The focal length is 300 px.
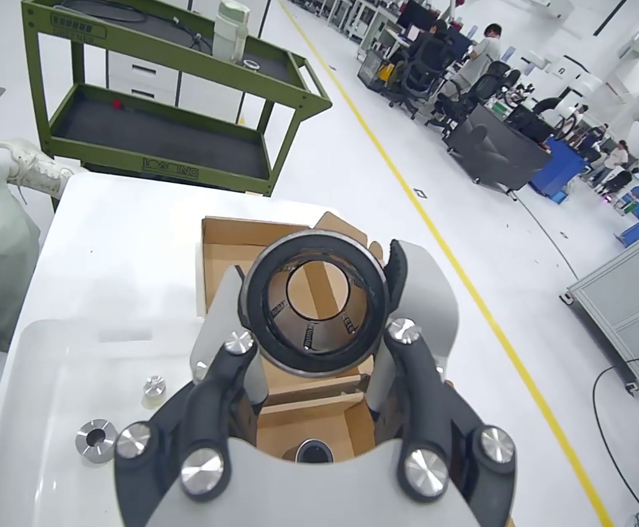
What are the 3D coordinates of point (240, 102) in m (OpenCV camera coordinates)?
(-0.471, -0.948, 1.759)

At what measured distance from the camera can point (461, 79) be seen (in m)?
4.219

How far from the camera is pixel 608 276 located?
231.5cm

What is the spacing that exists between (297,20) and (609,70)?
509.3cm

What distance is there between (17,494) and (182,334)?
0.231m

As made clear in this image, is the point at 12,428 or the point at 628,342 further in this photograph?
the point at 628,342

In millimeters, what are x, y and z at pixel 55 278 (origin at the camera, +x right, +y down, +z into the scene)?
(-396, 23, 441)

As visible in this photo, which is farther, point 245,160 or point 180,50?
point 245,160

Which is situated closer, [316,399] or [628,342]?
[316,399]

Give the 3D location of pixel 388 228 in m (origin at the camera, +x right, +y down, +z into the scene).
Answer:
(0.462, -0.241, 2.035)

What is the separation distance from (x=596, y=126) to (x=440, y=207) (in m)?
3.744

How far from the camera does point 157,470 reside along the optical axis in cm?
6.5

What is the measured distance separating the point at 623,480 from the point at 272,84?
8.788ft

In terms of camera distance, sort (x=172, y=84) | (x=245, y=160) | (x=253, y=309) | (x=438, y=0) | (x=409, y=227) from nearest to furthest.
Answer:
(x=253, y=309) → (x=245, y=160) → (x=172, y=84) → (x=409, y=227) → (x=438, y=0)

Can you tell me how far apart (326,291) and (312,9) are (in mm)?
6811

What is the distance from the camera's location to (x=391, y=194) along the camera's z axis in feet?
7.834

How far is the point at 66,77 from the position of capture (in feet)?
5.426

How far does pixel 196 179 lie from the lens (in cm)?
94.6

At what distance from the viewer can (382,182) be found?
7.996ft

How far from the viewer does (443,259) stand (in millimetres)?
2090

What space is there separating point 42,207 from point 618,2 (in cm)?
721.7

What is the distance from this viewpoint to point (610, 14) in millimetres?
3920

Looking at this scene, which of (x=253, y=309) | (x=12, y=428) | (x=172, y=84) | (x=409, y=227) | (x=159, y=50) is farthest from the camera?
(x=409, y=227)
